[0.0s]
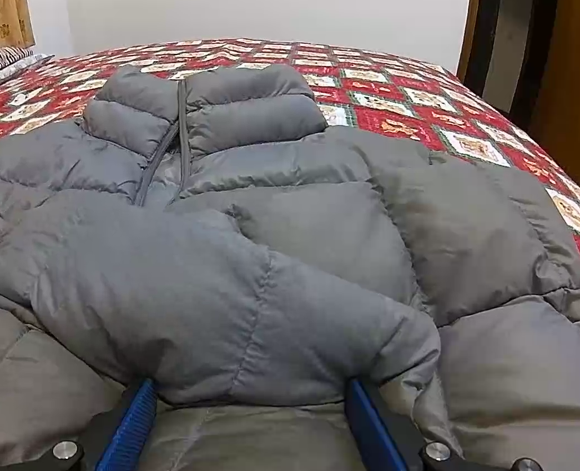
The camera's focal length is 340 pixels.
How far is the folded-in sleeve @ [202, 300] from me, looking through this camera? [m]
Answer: Around 0.093 m.
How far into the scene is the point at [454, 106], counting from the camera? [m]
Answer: Around 0.489 m.
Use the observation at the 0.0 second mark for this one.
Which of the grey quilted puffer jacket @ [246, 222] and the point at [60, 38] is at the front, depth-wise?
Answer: The grey quilted puffer jacket @ [246, 222].
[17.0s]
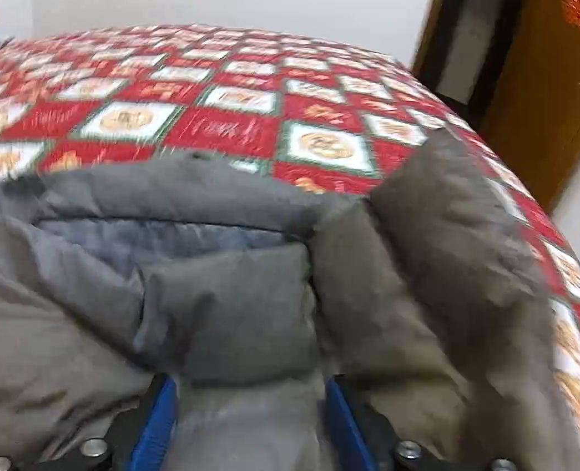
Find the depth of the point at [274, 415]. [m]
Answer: Around 0.096 m.
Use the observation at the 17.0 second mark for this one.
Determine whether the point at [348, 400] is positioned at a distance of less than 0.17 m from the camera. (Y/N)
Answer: Y.
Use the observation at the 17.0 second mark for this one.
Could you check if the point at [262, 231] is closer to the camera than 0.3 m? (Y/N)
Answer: Y.
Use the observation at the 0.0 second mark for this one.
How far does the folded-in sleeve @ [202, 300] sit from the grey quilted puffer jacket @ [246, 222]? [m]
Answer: Around 0.044 m.
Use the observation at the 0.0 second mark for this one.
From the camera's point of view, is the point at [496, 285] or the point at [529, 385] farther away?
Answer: The point at [496, 285].
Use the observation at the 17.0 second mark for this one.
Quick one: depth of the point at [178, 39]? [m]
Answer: Around 0.700 m.
